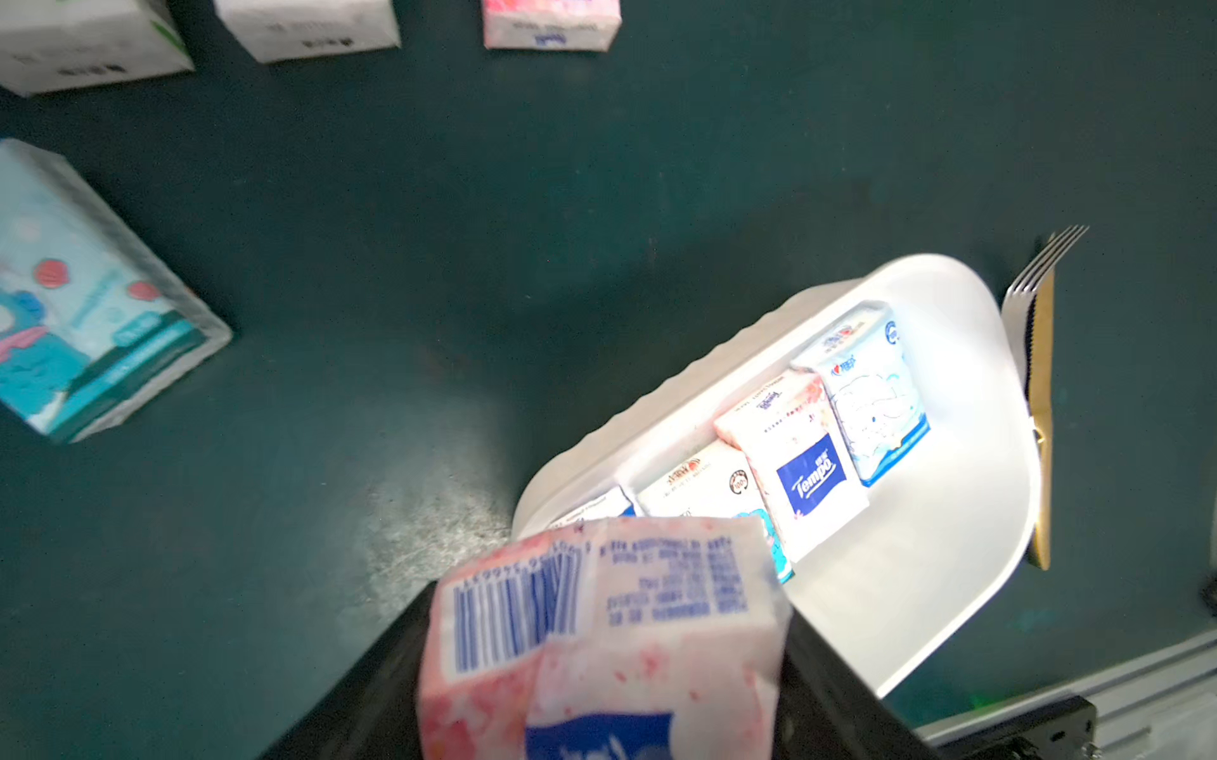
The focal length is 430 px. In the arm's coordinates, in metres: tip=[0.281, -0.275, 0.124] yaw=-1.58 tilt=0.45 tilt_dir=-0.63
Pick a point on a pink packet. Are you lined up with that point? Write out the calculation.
Pink packet: at (606, 593)
Spot straight below the gripper: (603, 610)
Error right in the image ≈ -0.007 m
Error up in the image ≈ 0.021 m
Image right, in the arm's axes = (cos(yaw), sin(yaw)) = (cos(-1.58), sin(-1.58)) = (-0.009, -1.000)
Image up, in the arm's axes = (-sin(yaw), cos(yaw)) = (1.000, -0.009)
Move = error right · image right + error up · image up = -0.007 · (-0.009, -1.000) + 0.021 · (1.000, -0.009) = (0.021, 0.007) m
Goal = tip + move = (0.281, -0.275) + (0.021, 0.007) = (0.302, -0.268) m
Length of the move = √(0.021² + 0.007²) = 0.022 m
Lined up (within 0.02 m)? 0.022 ≥ 0.02, so no
